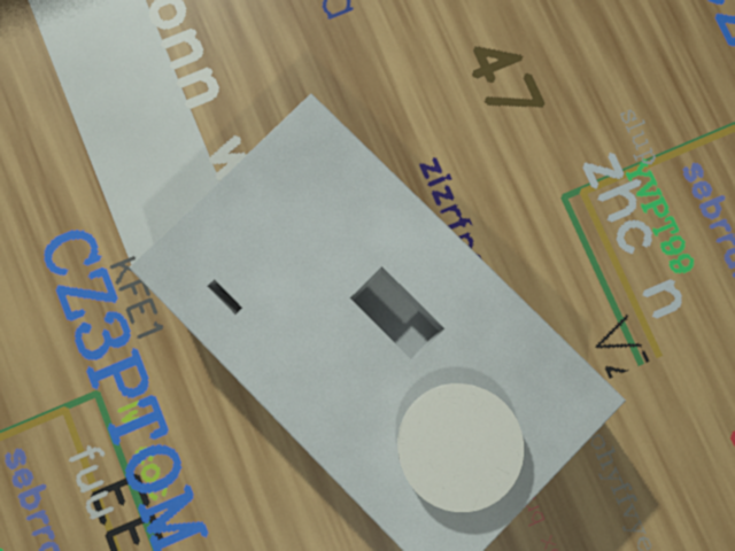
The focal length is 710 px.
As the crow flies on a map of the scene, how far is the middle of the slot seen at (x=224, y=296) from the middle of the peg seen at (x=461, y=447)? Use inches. 4.2 in
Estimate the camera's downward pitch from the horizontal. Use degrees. 84°
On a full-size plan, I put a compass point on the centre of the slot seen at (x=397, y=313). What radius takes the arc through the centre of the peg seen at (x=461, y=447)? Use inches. 2.2 in
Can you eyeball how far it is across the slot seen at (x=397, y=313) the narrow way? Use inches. 0.7 in
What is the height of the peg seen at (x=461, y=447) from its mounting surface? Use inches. 0.4 in
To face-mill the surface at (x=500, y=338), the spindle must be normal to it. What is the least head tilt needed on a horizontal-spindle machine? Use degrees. 90°
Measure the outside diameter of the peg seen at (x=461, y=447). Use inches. 1.8 in
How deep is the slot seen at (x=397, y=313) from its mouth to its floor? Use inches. 1.0 in
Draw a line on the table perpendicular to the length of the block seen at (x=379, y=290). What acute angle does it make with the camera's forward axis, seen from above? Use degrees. 45°
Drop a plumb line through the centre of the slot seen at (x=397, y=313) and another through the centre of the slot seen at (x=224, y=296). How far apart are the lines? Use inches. 2.7 in
